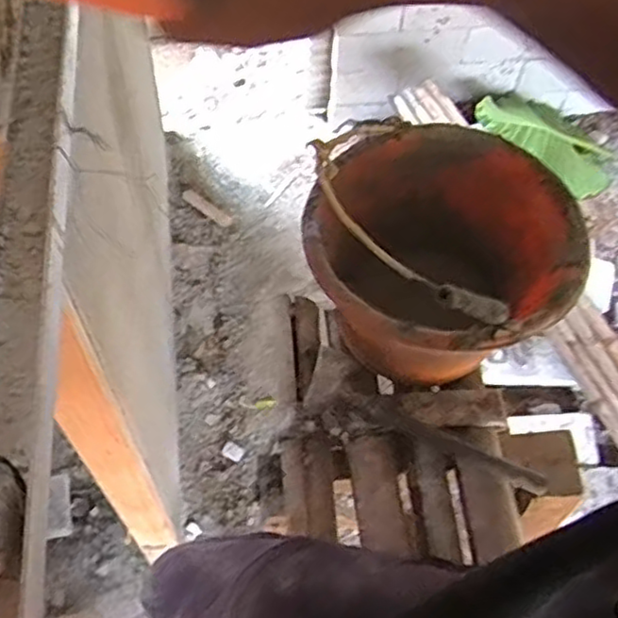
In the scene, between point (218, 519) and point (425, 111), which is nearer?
point (218, 519)

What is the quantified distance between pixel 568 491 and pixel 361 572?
312mm

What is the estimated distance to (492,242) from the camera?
0.834 m

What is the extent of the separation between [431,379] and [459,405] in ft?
0.155

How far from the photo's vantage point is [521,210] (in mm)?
785

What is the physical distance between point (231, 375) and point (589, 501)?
1.357m

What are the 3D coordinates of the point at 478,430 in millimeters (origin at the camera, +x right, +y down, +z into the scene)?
(191, 137, 787)

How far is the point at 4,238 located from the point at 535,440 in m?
0.650

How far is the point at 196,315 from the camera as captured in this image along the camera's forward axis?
9.184 feet

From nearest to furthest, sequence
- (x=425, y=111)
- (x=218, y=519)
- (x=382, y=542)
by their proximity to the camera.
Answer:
1. (x=382, y=542)
2. (x=218, y=519)
3. (x=425, y=111)

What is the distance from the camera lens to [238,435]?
2582 mm

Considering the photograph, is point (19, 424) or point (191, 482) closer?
point (19, 424)

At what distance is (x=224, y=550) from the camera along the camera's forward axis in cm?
69.2

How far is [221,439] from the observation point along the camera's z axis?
8.397ft

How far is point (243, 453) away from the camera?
2.545 metres

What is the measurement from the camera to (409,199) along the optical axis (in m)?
0.837

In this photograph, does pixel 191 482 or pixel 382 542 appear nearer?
pixel 382 542

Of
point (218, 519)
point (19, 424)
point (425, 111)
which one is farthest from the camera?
point (425, 111)

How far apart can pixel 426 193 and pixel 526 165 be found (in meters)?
0.121

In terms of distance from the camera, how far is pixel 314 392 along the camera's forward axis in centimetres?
78.4

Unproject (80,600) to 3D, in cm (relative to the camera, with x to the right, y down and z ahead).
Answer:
(-75.4, 96.3, 225.8)

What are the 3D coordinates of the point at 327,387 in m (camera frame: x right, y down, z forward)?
(0.021, 0.088, 0.781)

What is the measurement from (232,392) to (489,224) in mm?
1969
